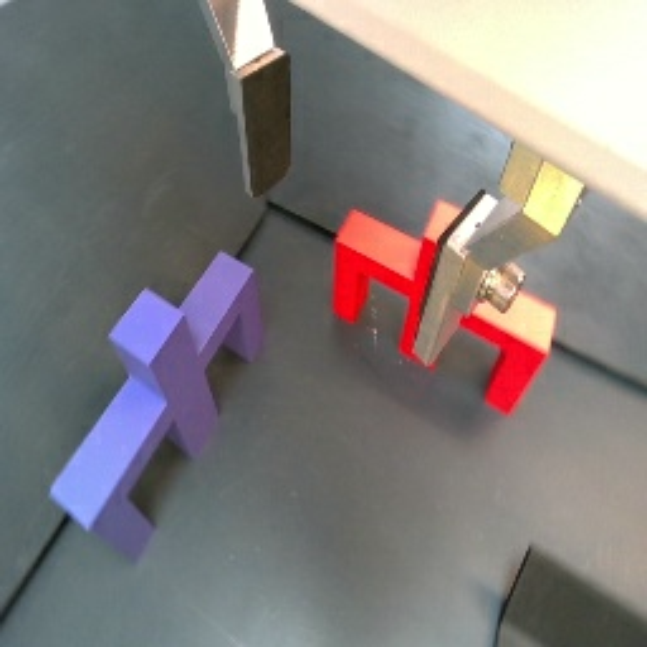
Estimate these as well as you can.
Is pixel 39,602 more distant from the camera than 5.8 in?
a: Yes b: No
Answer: a
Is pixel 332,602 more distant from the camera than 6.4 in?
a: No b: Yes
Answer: b
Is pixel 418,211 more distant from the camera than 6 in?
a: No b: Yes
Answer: b
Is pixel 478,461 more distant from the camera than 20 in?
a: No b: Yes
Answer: a
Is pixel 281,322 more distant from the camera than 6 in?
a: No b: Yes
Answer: b
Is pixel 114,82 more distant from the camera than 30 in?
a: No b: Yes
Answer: a
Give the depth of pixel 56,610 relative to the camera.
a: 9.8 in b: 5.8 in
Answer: a
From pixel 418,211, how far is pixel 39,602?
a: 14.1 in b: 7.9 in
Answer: a
